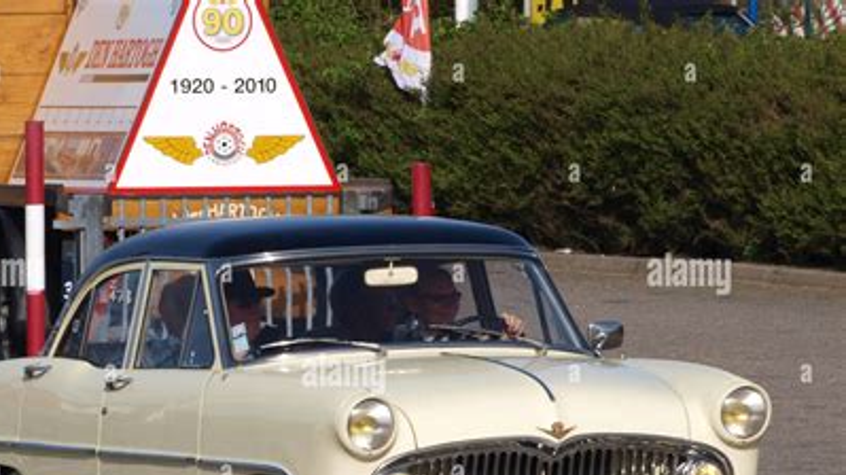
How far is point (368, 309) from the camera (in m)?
12.719
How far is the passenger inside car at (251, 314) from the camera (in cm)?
1268.8
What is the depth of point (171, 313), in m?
13.047
